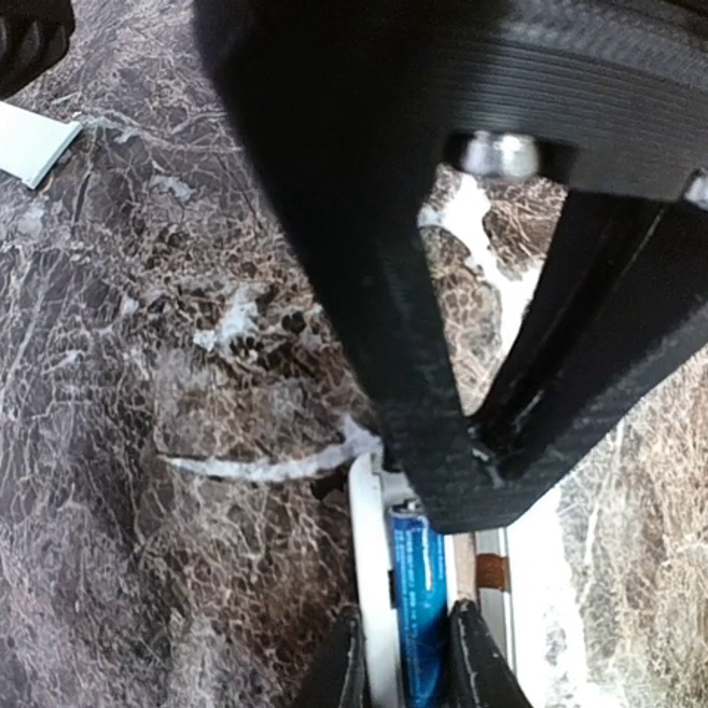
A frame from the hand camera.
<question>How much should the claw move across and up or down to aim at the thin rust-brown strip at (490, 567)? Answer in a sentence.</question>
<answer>In the wrist camera view, aligning the jaws with the thin rust-brown strip at (490, 567) takes a move of 0.016 m right and 0.011 m up.</answer>
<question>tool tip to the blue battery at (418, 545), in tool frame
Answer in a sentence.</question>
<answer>Getting the fingertips onto the blue battery requires moving 0.001 m right, 0.019 m up and 0.005 m forward.</answer>
